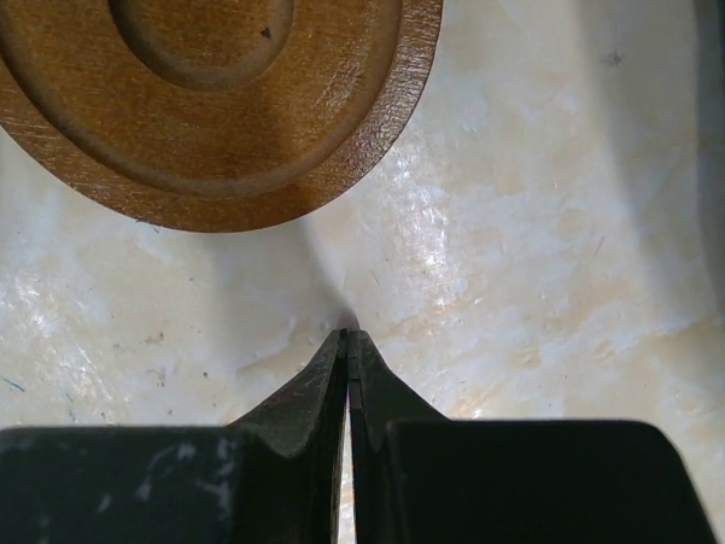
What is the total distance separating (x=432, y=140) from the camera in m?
0.135

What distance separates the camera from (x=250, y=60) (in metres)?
0.114

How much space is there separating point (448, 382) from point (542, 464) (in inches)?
4.96

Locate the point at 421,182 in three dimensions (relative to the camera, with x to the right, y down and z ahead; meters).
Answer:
(0.017, -0.026, 0.138)

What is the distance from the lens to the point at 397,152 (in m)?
0.134

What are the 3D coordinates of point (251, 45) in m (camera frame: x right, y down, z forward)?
(-0.027, -0.054, 0.113)

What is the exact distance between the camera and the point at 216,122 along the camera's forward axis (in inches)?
4.54

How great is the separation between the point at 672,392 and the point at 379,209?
138 millimetres

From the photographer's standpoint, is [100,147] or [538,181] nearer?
[100,147]

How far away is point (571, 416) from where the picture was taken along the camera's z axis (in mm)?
177

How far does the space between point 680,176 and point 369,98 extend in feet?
0.346

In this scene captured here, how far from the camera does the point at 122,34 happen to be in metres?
0.108

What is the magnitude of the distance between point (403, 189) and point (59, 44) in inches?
3.57

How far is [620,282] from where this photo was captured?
0.160 m

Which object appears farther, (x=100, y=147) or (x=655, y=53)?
(x=655, y=53)

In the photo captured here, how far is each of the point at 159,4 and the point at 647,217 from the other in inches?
6.02

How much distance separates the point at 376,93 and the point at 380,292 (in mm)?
59

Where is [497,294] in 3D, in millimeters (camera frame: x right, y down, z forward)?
(44, 7, 155)

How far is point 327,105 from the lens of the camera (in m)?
0.118

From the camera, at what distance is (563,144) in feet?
0.462

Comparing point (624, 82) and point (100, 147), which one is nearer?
point (100, 147)
